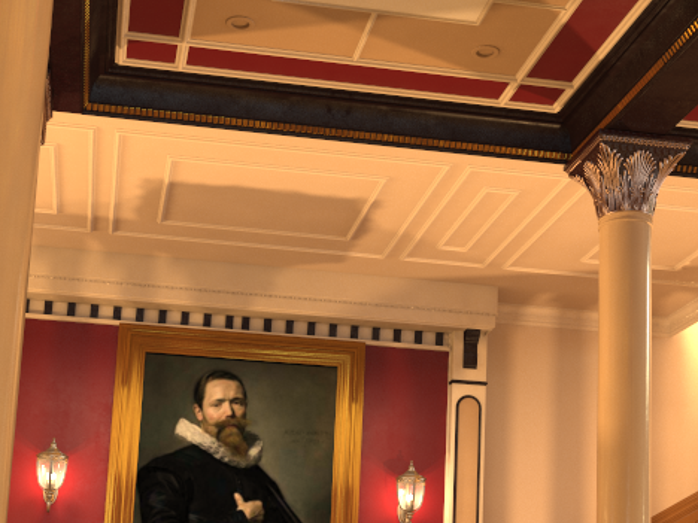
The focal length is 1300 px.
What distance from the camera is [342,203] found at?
1153 centimetres

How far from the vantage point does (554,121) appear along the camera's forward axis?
9.49 m

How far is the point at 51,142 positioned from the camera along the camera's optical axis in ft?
34.3

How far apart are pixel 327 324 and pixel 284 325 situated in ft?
1.50

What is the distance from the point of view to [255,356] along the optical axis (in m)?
13.2

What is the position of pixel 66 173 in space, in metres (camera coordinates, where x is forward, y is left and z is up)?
(11.04, 2.38, 0.72)

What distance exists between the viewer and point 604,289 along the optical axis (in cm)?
892

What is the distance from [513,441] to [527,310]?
1.46 metres

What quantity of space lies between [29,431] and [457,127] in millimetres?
5627

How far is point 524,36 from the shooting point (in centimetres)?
848

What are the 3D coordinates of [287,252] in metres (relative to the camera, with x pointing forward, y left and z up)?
(12.78, 0.60, 0.07)

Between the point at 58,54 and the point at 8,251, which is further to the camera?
the point at 58,54

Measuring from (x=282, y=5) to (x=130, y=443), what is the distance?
587 cm

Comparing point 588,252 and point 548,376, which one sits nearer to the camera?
point 588,252

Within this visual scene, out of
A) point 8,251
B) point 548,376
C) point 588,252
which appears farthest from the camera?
point 548,376

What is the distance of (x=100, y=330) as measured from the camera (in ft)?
42.8

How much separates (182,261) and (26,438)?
2.33 meters

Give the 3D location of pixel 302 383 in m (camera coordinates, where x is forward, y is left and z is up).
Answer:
(13.26, 0.46, -1.26)

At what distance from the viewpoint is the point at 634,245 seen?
8.94 meters

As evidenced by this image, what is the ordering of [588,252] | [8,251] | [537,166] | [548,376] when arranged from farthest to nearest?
[548,376], [588,252], [537,166], [8,251]

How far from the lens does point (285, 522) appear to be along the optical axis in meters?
12.8

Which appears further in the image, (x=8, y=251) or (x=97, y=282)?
(x=97, y=282)

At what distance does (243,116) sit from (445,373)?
5.28 meters
